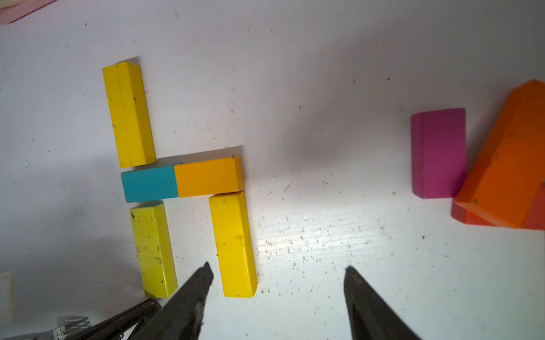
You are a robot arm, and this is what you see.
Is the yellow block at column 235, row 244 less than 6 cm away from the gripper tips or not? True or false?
False
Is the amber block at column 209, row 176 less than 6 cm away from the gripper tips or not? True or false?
False
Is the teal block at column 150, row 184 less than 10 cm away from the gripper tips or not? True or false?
False
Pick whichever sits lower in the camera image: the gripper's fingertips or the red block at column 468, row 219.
The gripper's fingertips
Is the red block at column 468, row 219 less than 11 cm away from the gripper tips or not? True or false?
False
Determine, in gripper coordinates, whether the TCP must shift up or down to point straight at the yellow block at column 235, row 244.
Down
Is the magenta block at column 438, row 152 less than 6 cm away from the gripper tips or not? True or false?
False
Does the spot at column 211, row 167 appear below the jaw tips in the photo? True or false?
False
